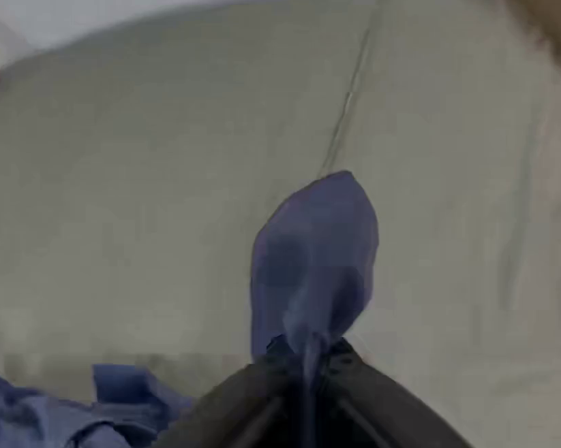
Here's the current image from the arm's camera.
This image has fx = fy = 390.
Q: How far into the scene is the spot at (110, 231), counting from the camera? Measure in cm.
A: 44.4 cm
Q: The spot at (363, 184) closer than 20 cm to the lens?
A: Nope
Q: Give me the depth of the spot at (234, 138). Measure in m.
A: 0.489 m
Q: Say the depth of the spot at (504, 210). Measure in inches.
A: 13.6 in
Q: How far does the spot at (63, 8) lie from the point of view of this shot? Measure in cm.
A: 85.4 cm
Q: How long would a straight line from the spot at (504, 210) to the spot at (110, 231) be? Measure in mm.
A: 441 mm
